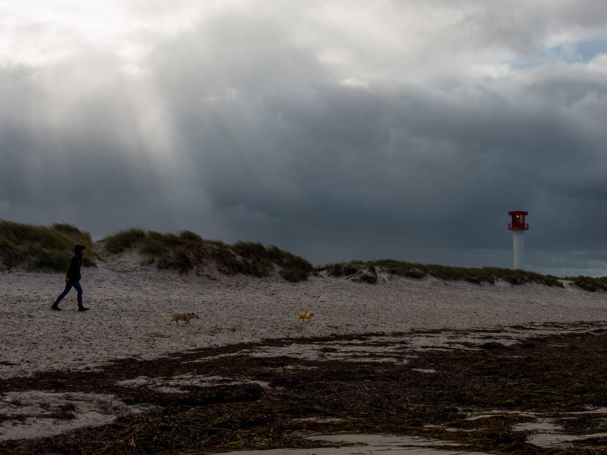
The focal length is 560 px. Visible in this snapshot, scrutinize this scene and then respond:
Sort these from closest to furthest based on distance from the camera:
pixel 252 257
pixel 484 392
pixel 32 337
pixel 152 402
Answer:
1. pixel 152 402
2. pixel 484 392
3. pixel 32 337
4. pixel 252 257

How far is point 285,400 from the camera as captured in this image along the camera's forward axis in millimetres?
6387

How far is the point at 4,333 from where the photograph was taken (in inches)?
406

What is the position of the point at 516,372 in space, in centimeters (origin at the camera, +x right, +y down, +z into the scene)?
(336, 230, 890)

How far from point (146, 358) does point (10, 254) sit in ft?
38.4

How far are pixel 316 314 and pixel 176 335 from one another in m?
6.04

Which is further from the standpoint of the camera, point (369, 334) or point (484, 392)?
point (369, 334)

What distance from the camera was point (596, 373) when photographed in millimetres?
8870

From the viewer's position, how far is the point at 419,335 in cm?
1443

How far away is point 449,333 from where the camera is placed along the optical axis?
15448mm

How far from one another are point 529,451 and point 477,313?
18.2m

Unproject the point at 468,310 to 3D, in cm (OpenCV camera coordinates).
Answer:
(648, 326, 2215)

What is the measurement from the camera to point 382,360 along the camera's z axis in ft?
32.2

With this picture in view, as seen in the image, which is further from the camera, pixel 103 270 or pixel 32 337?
pixel 103 270

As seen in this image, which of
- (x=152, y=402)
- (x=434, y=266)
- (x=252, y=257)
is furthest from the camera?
(x=434, y=266)

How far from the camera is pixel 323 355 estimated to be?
33.5 ft

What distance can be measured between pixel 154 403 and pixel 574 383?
5672 millimetres

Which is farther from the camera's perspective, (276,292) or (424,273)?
(424,273)

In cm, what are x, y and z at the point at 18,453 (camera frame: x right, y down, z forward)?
(-227, 180, 438)

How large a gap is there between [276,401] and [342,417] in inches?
36.1

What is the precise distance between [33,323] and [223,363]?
5220 millimetres

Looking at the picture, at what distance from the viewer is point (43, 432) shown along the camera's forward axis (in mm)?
4969

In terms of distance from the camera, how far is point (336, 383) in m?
7.54
